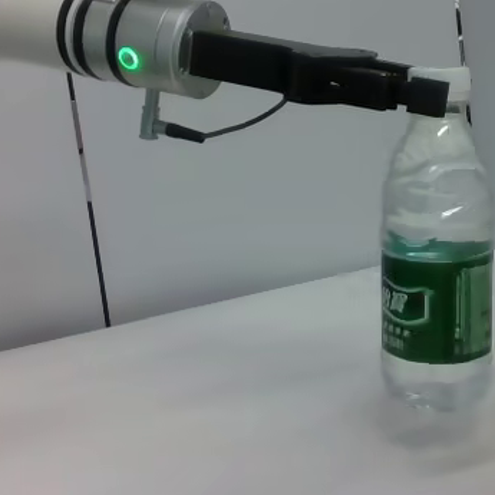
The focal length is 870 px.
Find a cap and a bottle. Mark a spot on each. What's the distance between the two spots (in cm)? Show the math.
Cap: pixel (456, 78), depth ≈ 45.2 cm
Bottle: pixel (438, 225), depth ≈ 44.8 cm
Difference across the image ≈ 7.7 cm
Depth difference = 45.2 - 44.8 = 0.4 cm
Total distance = sqrt(difference across the image^2 + depth difference^2) = sqrt(7.7^2 + 0.4^2) = 7.7 cm
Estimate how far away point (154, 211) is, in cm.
84.8
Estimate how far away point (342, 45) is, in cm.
89.4
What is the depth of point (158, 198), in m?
0.849
